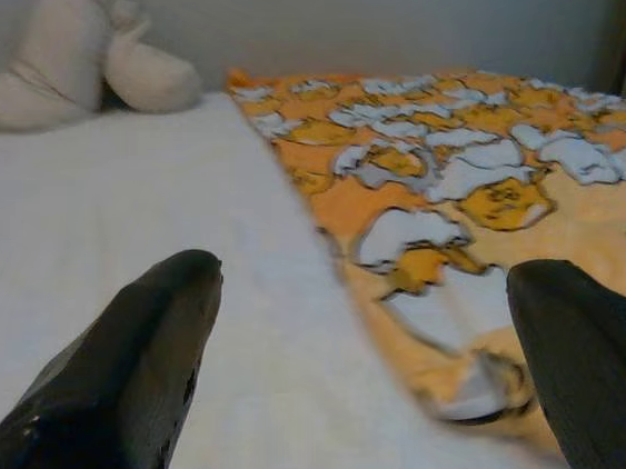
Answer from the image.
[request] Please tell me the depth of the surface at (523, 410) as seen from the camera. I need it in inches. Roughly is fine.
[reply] 11
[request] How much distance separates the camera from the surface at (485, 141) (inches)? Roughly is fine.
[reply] 31
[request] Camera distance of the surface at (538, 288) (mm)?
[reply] 87
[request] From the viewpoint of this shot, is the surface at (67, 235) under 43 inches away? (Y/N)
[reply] Y
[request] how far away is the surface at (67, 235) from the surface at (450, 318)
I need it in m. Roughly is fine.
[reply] 0.45
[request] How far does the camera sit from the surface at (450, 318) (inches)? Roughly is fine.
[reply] 15
